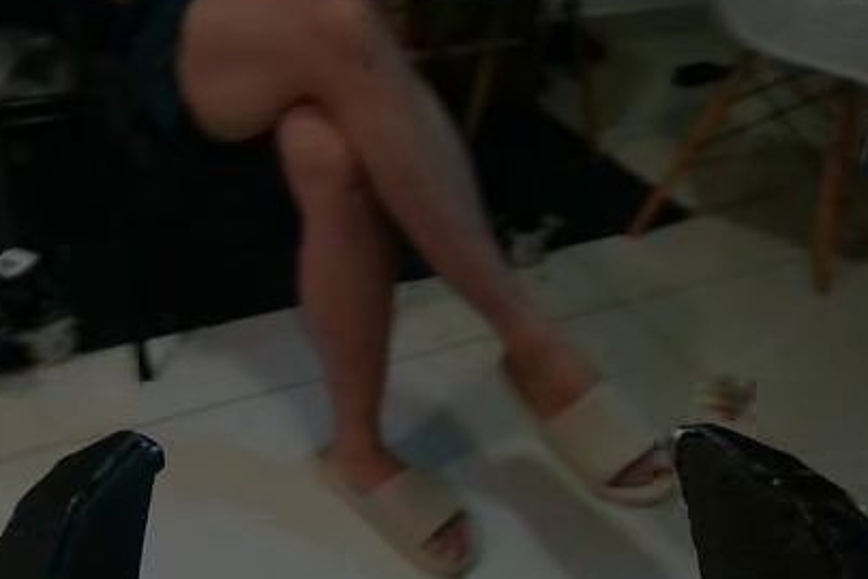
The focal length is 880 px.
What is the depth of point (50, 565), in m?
0.078
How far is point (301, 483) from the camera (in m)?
1.142
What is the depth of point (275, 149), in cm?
96.6
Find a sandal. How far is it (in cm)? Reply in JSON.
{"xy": [414, 507], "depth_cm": 104.6}
